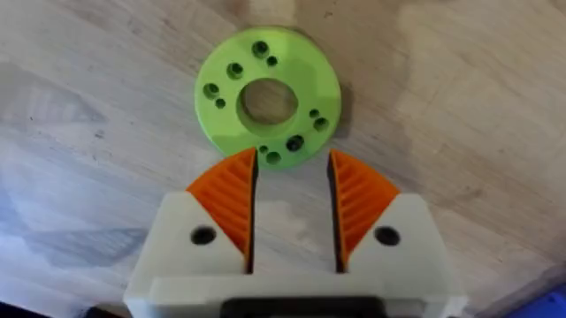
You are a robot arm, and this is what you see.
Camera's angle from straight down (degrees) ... 30
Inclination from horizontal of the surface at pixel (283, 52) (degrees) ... 4
